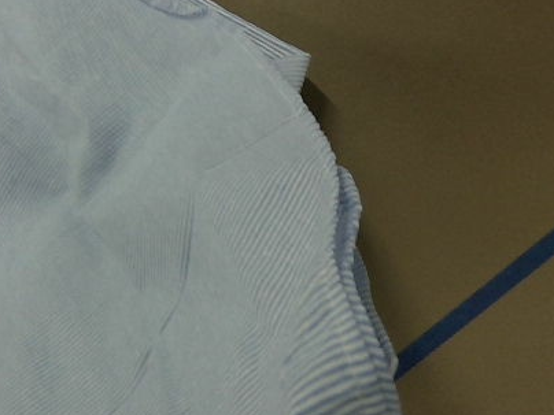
The estimated depth of the point at [543, 262] from the camera is 32 centimetres.
The point at [543, 262] and the point at [8, 21] are 31 centimetres apart.
Relative to the camera, the point at [377, 219] sits at a depth of 34 centimetres.
The point at [8, 21] sits 34 centimetres from the camera.
The direct distance between the point at [483, 359] and the point at [396, 111] works out to 13 centimetres.
